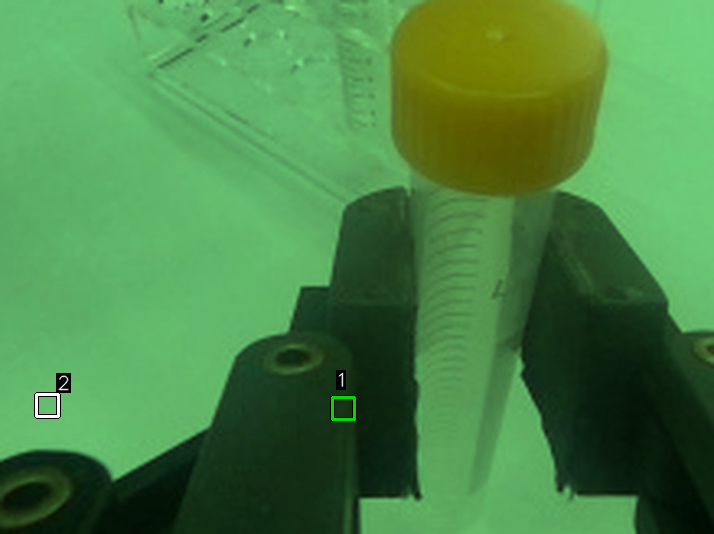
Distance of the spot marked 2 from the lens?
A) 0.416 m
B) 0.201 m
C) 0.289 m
B) 0.201 m
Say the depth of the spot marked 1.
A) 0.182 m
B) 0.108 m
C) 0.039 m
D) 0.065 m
D) 0.065 m
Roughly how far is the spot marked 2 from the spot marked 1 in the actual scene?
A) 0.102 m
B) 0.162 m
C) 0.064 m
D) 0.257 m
B) 0.162 m
